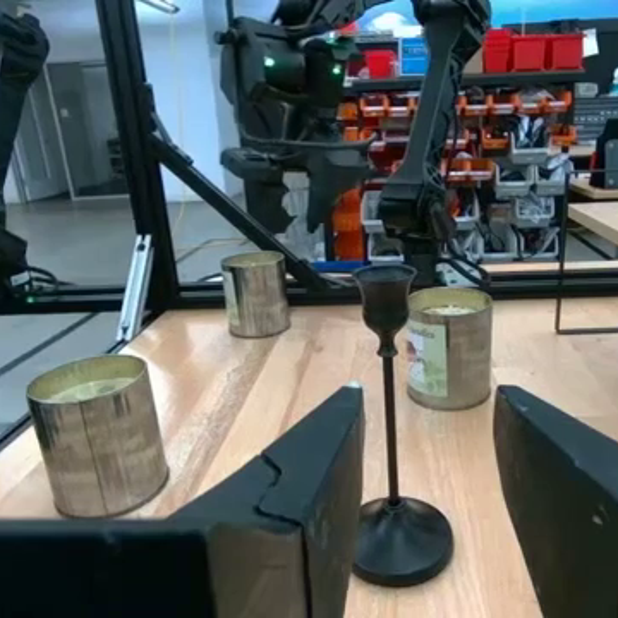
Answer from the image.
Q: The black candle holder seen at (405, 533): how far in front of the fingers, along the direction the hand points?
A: The black candle holder seen at (405, 533): 16.1 cm.
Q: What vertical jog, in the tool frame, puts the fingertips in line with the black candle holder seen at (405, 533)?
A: Shift 17.8 cm down.
